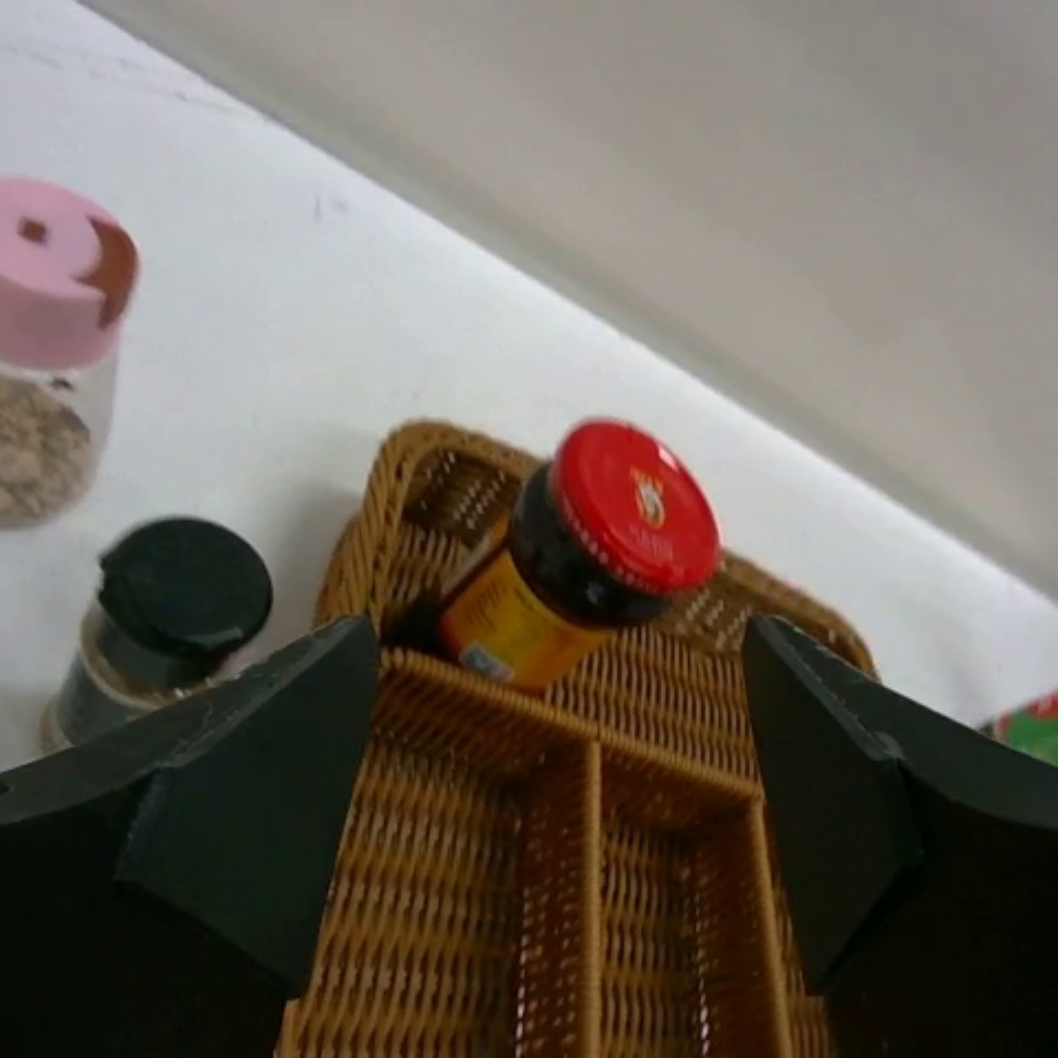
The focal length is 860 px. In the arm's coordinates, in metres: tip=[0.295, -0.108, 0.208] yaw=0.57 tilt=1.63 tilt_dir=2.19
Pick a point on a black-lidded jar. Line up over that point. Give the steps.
Black-lidded jar: at (181, 605)
Going straight down, the gripper lands at: (201, 940)
Offset right in the picture ≈ -0.050 m
Offset up in the picture ≈ 0.043 m
Picture right, in the arm's axes = (cos(yaw), sin(yaw)) = (cos(0.57), sin(0.57)) = (0.842, 0.540)
Picture up, in the arm's axes = (-sin(yaw), cos(yaw)) = (-0.540, 0.842)
Move = offset right × picture right + offset up × picture up = -0.050 × (0.842, 0.540) + 0.043 × (-0.540, 0.842) = (-0.065, 0.009) m
New position = tip + move = (0.295, -0.108) + (-0.065, 0.009) = (0.230, -0.099) m
Length of the move = √((-0.065)² + 0.009²) = 0.066 m
Already lined up (within 0.02 m)? 0.066 ≥ 0.02, so no
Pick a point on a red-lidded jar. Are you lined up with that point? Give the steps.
Red-lidded jar: at (607, 538)
Going straight down, the gripper lands at: (201, 940)
Offset right in the picture ≈ 0.051 m
Offset up in the picture ≈ 0.090 m
Picture right, in the arm's axes = (cos(yaw), sin(yaw)) = (cos(0.57), sin(0.57)) = (0.842, 0.540)
Picture up, in the arm's axes = (-sin(yaw), cos(yaw)) = (-0.540, 0.842)
Move = offset right × picture right + offset up × picture up = 0.051 × (0.842, 0.540) + 0.090 × (-0.540, 0.842) = (-0.006, 0.103) m
New position = tip + move = (0.295, -0.108) + (-0.006, 0.103) = (0.289, -0.005) m
Length of the move = √((-0.006)² + 0.103²) = 0.103 m
Lined up (within 0.02 m)? 0.103 ≥ 0.02, so no
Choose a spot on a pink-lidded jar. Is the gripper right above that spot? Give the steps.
Pink-lidded jar: at (5, 391)
Going straight down, the gripper lands at: (201, 940)
Offset right in the picture ≈ -0.116 m
Offset up in the picture ≈ 0.117 m
Picture right, in the arm's axes = (cos(yaw), sin(yaw)) = (cos(0.57), sin(0.57)) = (0.842, 0.540)
Picture up, in the arm's axes = (-sin(yaw), cos(yaw)) = (-0.540, 0.842)
Move = offset right × picture right + offset up × picture up = -0.116 × (0.842, 0.540) + 0.117 × (-0.540, 0.842) = (-0.161, 0.036) m
New position = tip + move = (0.295, -0.108) + (-0.161, 0.036) = (0.134, -0.072) m
Length of the move = √((-0.161)² + 0.036²) = 0.165 m
Lined up (within 0.02 m)? 0.165 ≥ 0.02, so no
